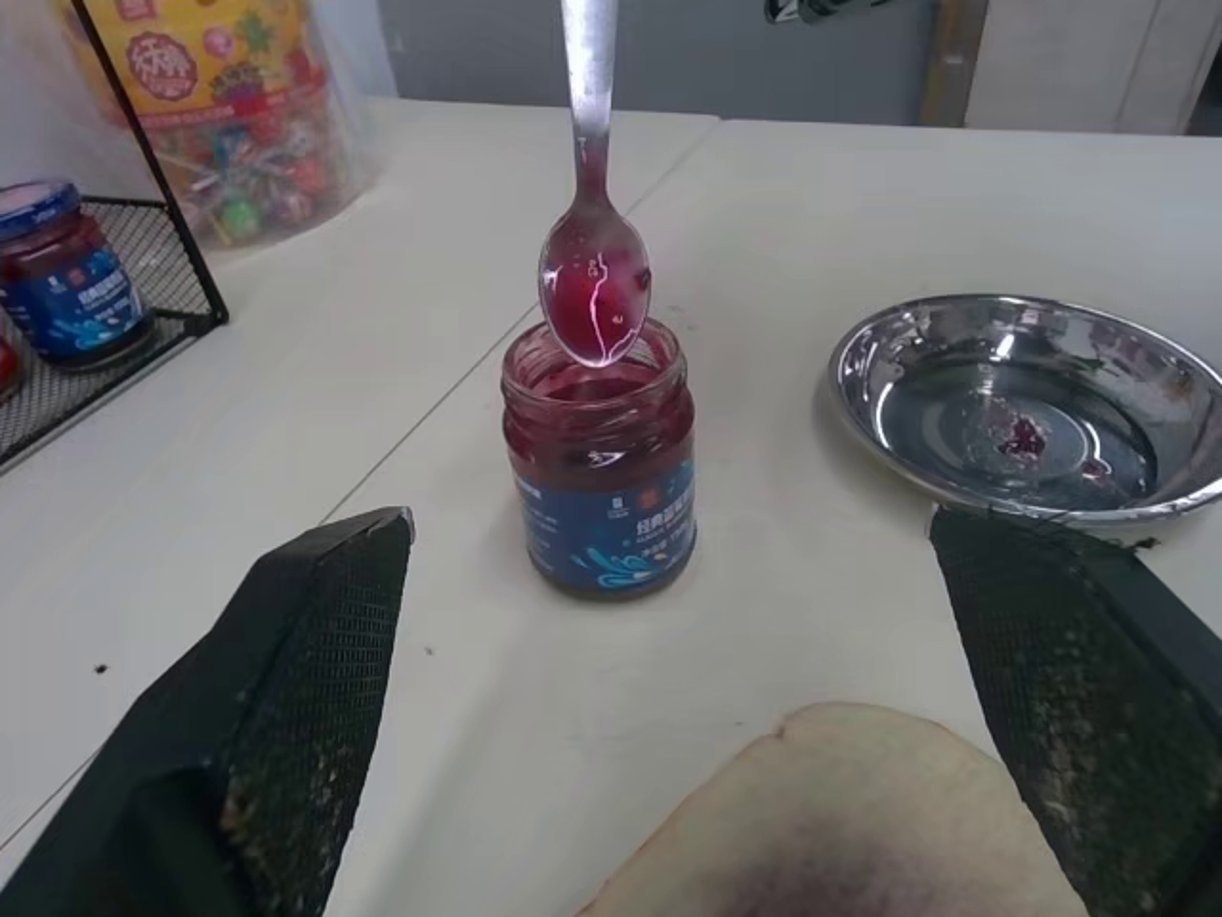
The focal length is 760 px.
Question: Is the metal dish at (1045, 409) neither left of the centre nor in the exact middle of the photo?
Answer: yes

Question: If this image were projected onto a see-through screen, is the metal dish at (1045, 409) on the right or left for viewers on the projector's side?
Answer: right

